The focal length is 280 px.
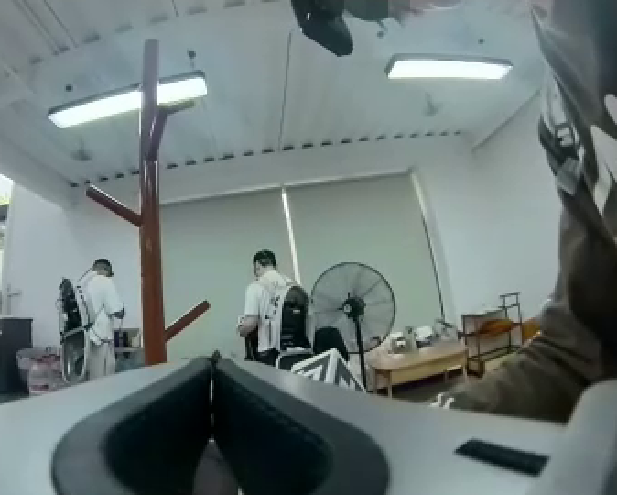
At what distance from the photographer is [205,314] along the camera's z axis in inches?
121.52

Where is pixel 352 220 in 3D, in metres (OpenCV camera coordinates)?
(0.559, -0.330, 3.638)

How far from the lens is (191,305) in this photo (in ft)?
10.065

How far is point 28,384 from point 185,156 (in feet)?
10.692

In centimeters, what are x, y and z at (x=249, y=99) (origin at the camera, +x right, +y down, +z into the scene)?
(-46.1, -134.2, 228.3)

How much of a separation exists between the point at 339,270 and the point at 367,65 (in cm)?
184.0

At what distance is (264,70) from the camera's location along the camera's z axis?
1.975 meters

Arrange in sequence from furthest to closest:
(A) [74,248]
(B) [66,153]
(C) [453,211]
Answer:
(C) [453,211]
(A) [74,248]
(B) [66,153]

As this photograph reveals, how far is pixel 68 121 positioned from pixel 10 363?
270.6cm

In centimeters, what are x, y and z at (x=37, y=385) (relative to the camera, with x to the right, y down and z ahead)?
(-259.4, 155.7, 176.5)

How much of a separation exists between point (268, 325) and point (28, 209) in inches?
154.13

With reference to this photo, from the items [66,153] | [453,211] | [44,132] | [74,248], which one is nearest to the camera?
[44,132]

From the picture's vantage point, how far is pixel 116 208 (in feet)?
1.075

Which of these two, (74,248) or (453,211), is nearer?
(74,248)

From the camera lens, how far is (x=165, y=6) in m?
1.159

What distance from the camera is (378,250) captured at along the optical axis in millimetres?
3638

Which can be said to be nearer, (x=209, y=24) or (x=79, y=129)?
(x=209, y=24)

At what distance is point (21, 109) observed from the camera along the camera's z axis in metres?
1.297

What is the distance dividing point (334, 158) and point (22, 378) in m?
4.599

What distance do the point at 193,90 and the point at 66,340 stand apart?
2.201 metres

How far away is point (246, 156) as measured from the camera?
3.332 meters

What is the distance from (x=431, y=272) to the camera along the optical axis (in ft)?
12.174
